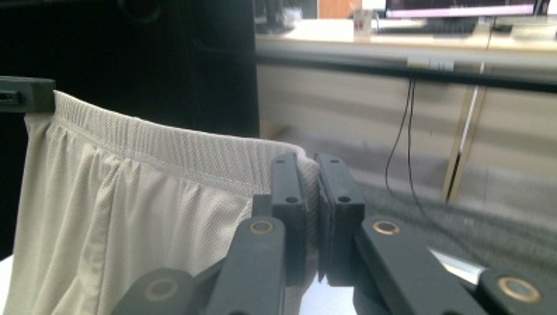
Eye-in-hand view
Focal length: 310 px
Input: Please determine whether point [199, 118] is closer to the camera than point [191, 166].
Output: No
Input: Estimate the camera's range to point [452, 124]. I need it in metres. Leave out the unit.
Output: 1.32
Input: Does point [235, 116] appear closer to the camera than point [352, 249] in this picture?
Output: No
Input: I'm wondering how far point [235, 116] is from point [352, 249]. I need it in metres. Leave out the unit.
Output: 1.34
